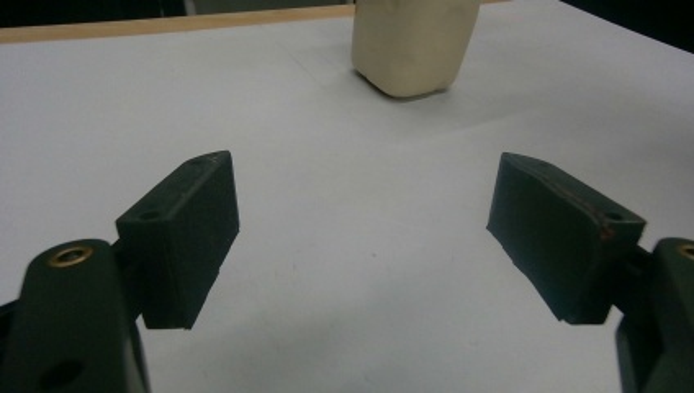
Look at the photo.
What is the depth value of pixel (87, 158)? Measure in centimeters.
about 21.8 cm
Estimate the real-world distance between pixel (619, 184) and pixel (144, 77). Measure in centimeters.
about 37.9 cm
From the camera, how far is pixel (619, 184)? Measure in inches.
about 10.2 in
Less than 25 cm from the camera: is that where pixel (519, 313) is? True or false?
true
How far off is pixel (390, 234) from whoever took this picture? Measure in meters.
about 0.200 m
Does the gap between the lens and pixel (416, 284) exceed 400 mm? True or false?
false
